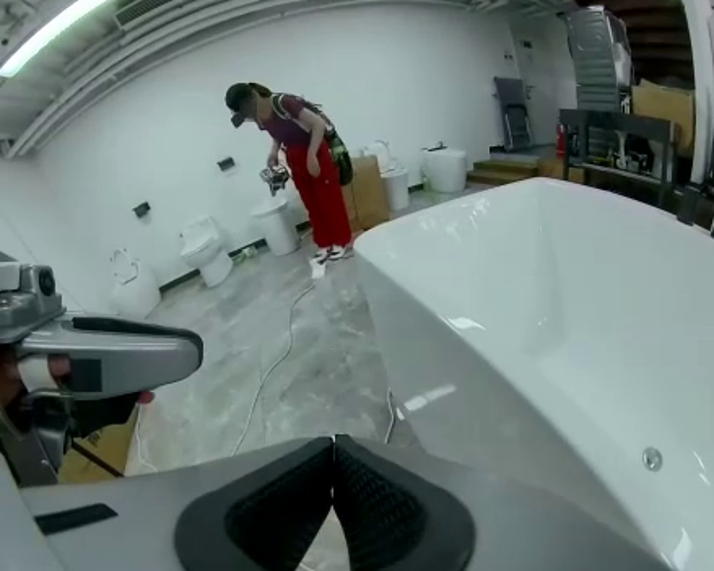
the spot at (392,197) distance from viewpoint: 2.58 meters
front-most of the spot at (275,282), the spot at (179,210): the spot at (275,282)
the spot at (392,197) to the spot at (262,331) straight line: 1.96 meters
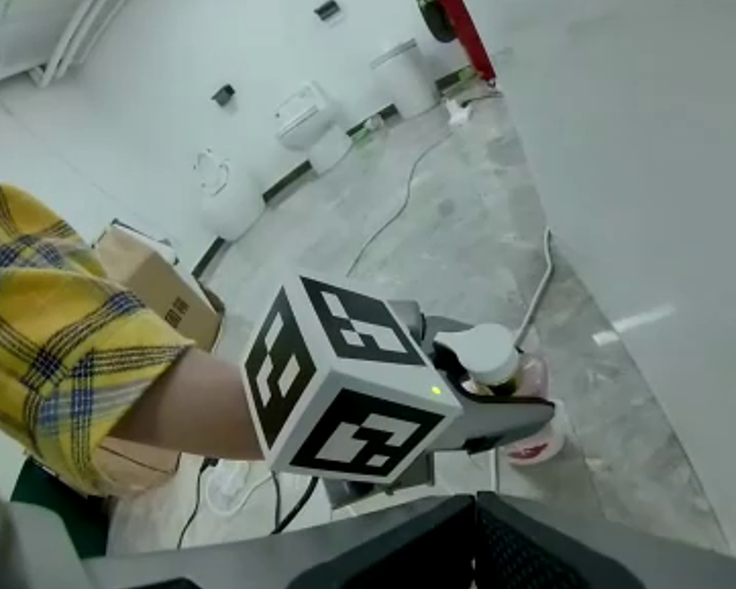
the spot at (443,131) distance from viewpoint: 1.41 meters
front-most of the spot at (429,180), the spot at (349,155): the spot at (429,180)
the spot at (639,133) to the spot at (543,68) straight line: 0.14 meters
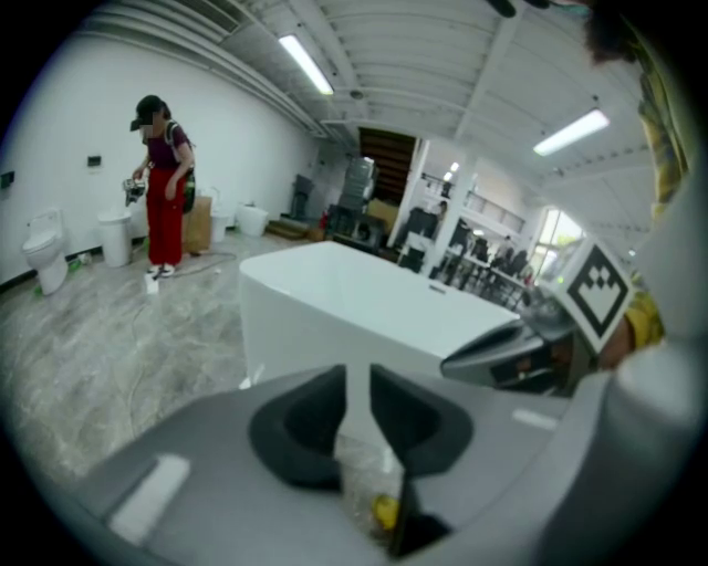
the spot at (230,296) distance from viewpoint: 1.08 meters
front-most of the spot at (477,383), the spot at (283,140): the spot at (477,383)
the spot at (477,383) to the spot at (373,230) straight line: 3.24 meters
